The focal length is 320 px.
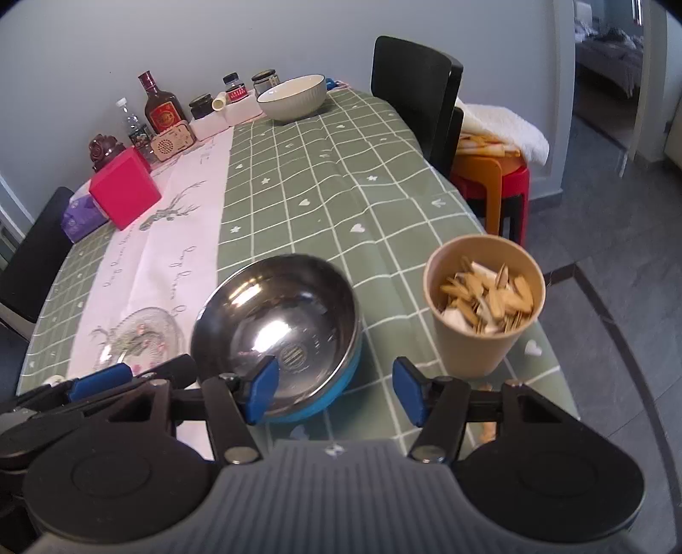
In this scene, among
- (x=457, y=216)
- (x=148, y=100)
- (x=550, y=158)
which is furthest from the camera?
(x=550, y=158)

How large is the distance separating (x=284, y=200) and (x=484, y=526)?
0.430 m

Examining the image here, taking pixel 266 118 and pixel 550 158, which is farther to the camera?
pixel 550 158

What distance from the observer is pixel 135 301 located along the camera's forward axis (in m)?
0.384

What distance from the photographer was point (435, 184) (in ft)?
1.171

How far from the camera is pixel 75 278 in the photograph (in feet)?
1.650

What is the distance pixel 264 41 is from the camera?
24.83 inches

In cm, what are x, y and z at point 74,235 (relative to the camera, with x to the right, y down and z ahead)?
(-66.1, -13.3, 59.8)

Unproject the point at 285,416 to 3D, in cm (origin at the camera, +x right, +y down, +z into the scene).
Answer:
(-3.0, 7.6, 17.6)

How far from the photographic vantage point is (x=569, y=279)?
3.226 feet

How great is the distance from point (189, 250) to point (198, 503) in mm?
427

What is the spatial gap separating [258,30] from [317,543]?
0.921m

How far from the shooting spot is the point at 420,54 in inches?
15.77

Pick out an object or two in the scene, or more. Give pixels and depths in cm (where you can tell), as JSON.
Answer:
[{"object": "steel bowl", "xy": [277, 328]}, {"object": "tan cup", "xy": [484, 310], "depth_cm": 17.4}]

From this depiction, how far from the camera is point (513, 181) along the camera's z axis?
0.696 meters

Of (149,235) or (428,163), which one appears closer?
(428,163)

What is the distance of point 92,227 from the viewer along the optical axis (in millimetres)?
601

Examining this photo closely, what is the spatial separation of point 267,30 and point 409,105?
0.495m
